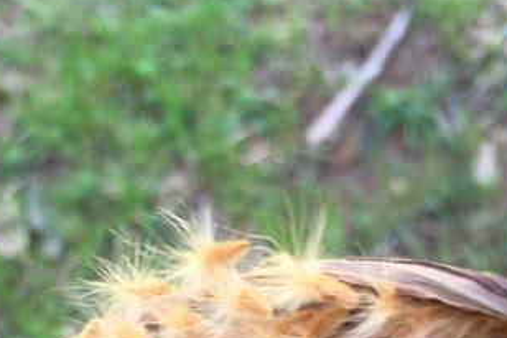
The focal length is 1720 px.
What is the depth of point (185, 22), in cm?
105.6
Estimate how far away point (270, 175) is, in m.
0.988
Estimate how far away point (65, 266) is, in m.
0.970
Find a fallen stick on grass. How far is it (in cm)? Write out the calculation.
Pixel: (359, 81)
Endpoints: (310, 145), (410, 10)
Size in the image = sqrt((410 - 310)**2 + (145 - 10)**2) = 168 px
Real size ~ 10.0 cm
Distance from the camera = focal length * real size / size in the image = 1720 * 10.0 / 168 = 102.4 cm
